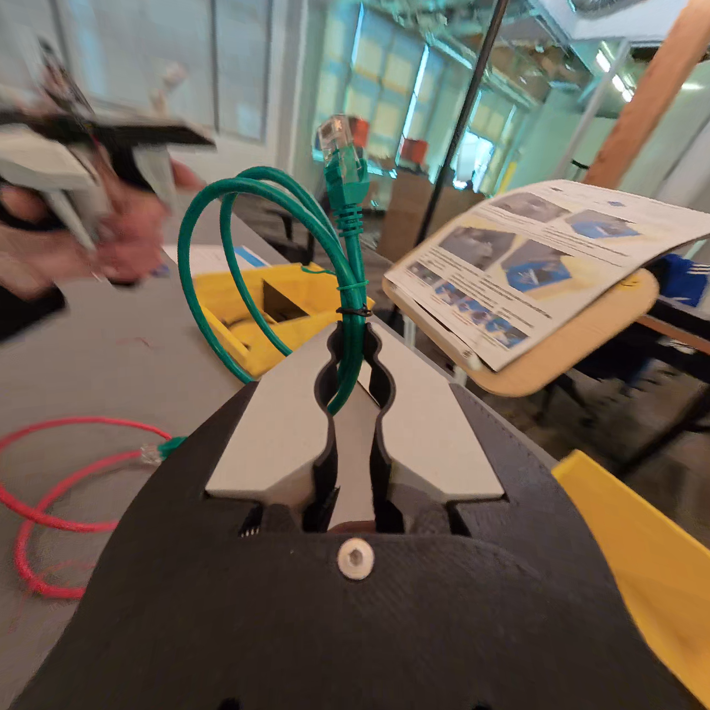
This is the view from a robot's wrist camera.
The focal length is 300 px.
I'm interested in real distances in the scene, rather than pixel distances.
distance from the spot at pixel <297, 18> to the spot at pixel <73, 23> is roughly 250.8cm
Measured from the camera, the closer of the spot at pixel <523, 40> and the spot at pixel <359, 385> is the spot at pixel <359, 385>.
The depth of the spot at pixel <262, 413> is 8.3cm.
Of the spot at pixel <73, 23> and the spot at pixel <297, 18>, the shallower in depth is the spot at pixel <73, 23>.
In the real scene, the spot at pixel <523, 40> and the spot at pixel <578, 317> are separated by 486.3cm, point to point.
